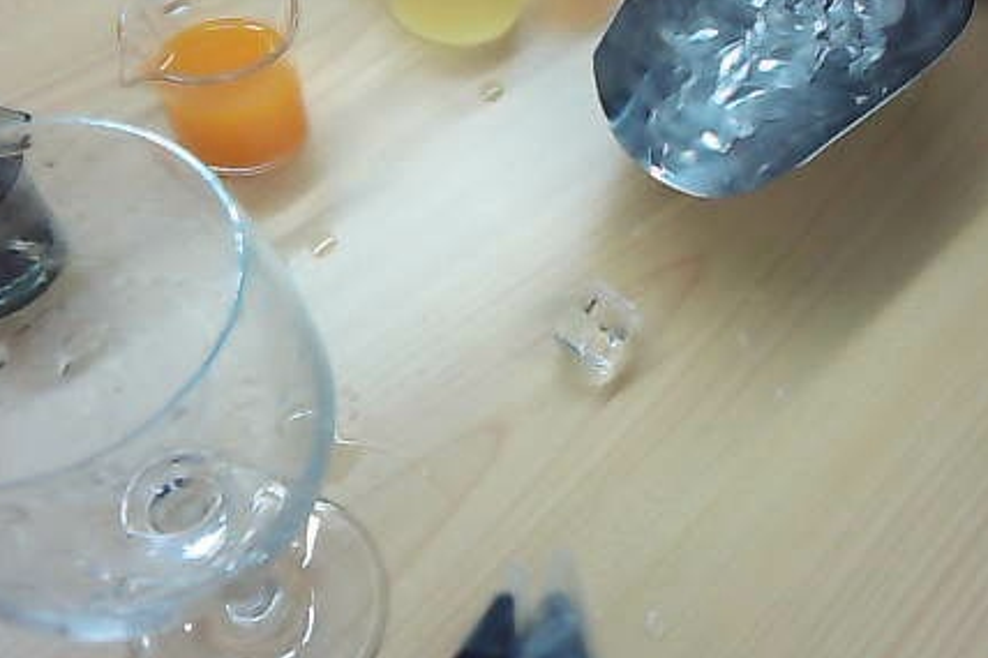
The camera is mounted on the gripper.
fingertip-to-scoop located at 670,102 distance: 29.3 cm
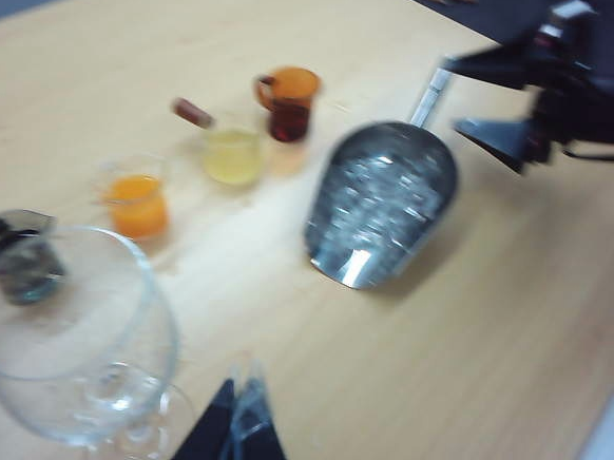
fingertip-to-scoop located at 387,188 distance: 36.9 cm
